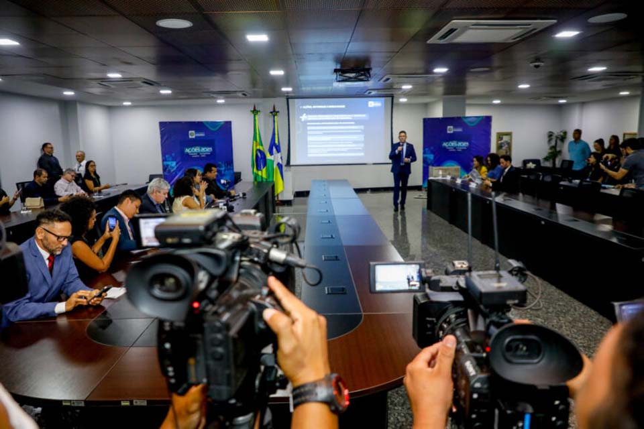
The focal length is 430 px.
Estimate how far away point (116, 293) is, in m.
2.463
